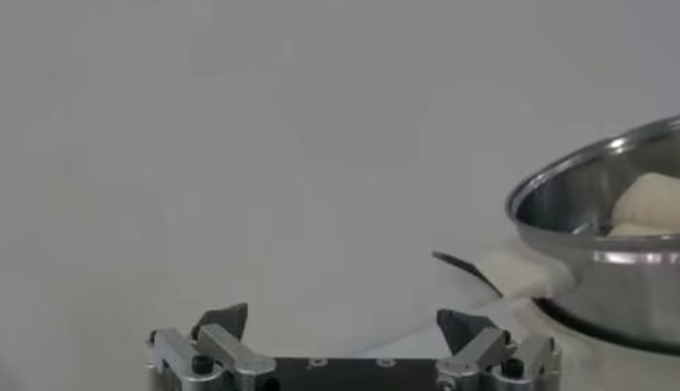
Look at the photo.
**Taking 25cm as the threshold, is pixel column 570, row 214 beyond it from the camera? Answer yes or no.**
yes

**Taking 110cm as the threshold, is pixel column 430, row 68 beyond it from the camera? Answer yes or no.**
no

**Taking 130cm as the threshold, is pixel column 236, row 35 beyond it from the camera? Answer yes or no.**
no

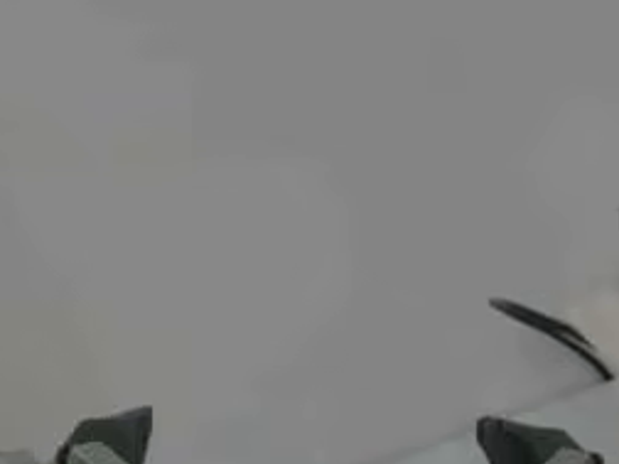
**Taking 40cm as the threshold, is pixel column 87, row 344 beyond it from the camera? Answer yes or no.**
yes

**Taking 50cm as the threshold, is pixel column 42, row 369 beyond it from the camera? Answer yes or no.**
yes

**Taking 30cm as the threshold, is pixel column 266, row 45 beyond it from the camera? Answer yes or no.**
yes

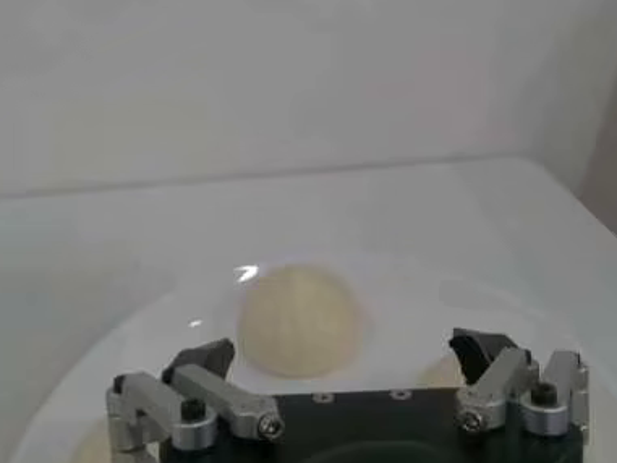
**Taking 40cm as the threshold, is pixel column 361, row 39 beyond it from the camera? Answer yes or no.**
yes

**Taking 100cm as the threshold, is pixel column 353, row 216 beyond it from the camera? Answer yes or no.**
no

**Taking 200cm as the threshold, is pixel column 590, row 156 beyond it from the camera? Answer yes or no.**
no

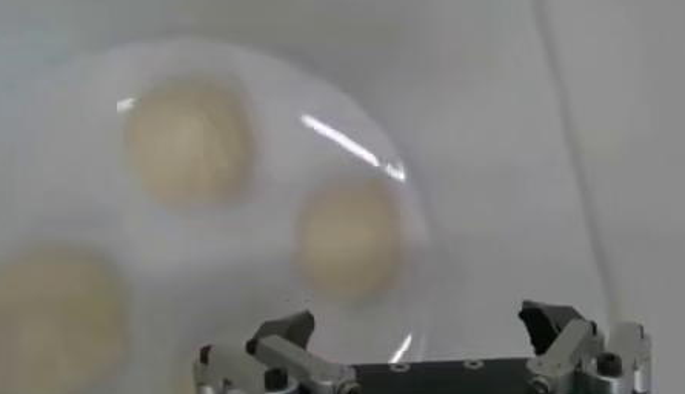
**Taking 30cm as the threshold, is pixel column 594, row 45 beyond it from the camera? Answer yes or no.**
yes

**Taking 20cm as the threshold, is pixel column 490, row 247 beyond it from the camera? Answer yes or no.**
yes

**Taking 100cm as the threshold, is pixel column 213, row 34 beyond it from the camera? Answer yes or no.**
no

